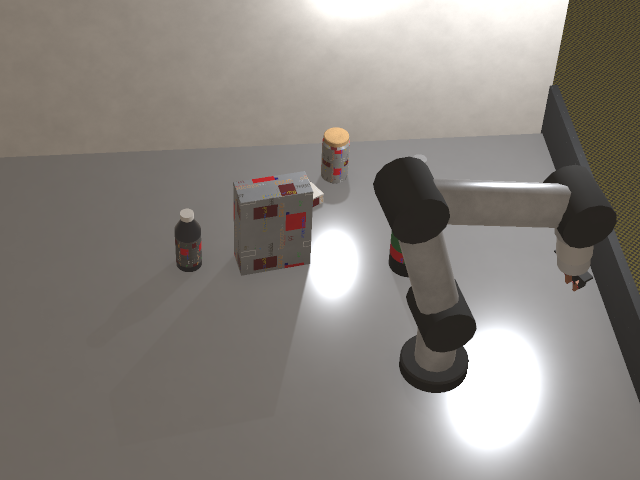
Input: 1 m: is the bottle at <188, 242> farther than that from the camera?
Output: yes
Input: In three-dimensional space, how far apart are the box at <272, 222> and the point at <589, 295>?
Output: Going straight from the box at <272, 222> to the point at <589, 295> covers 0.7 m.
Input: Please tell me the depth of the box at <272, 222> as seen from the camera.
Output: The range from the camera to the box at <272, 222> is 2.9 m.
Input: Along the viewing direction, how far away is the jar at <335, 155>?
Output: From the viewpoint of this photo, the jar at <335, 155> is 3.1 m away.
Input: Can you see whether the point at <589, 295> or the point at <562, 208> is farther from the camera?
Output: Looking at the point at <589, 295> and the point at <562, 208>, the one further back is the point at <589, 295>.
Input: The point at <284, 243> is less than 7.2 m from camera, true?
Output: yes
